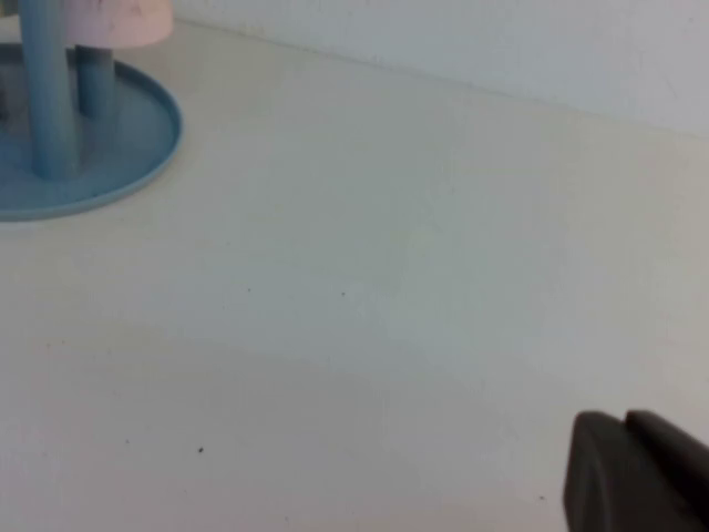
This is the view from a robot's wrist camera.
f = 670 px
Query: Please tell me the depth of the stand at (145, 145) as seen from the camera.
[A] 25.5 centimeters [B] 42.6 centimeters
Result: B
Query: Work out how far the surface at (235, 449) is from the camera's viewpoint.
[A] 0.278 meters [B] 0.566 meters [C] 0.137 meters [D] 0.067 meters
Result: A
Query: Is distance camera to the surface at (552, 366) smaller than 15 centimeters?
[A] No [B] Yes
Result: A
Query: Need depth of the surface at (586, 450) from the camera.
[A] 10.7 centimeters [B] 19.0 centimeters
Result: A
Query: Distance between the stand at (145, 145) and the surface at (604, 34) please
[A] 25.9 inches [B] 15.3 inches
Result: B
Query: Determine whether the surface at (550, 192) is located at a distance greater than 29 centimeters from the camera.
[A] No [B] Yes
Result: B
